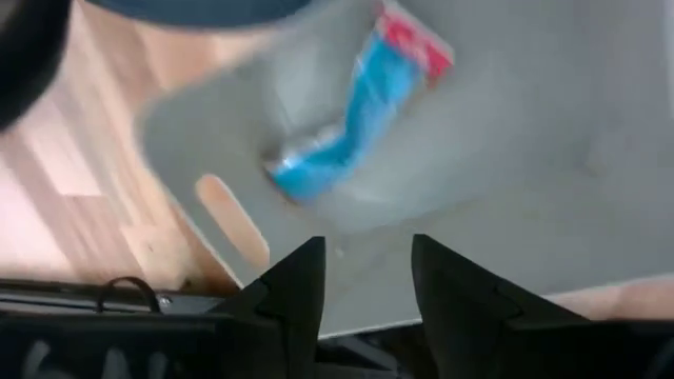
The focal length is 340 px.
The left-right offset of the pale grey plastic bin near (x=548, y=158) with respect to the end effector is 10.3 cm right.
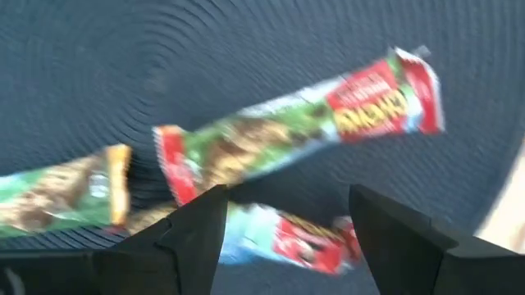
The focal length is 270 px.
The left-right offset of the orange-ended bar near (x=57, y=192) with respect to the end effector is 11.5 cm left.
